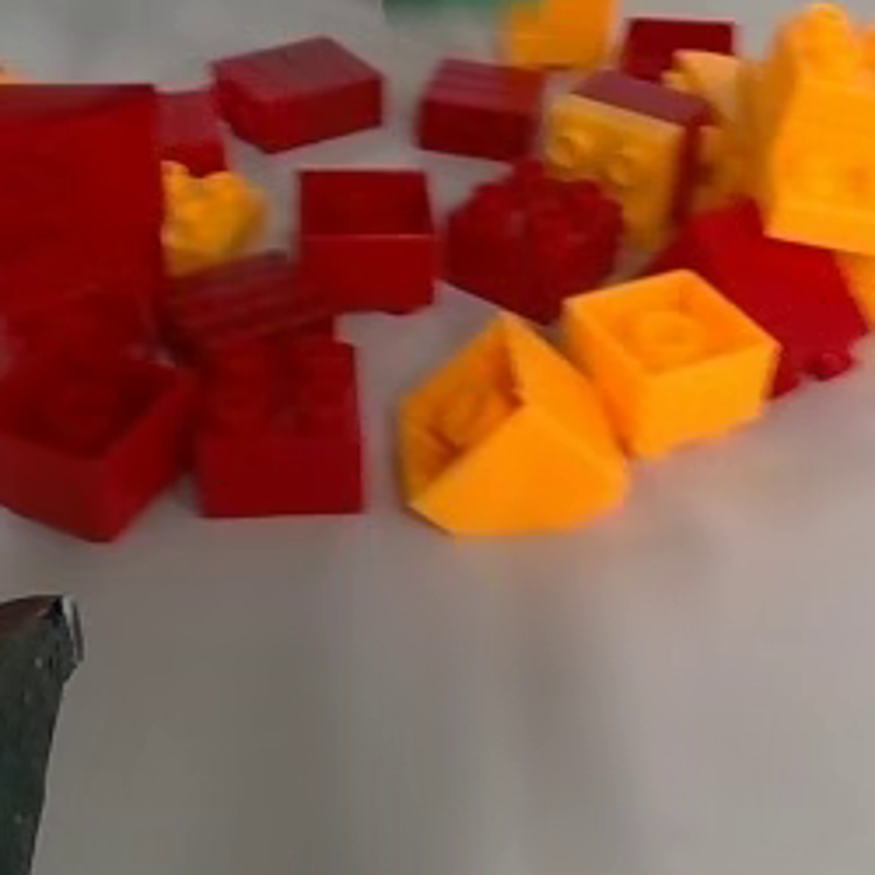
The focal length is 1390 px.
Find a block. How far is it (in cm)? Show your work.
Location: (677, 362)
Opposite edges: (597, 382), (764, 329)
Size in pixels = sqrt((764 - 597)^2 + (382 - 329)^2) = 175 px
Real size ≈ 3.4 cm
Distance from the camera = focal length * real size / size in pixels = 1390 * 3.4 / 175 = 27.0 cm
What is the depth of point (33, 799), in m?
0.093
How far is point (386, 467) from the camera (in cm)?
26.4
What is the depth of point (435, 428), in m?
0.257
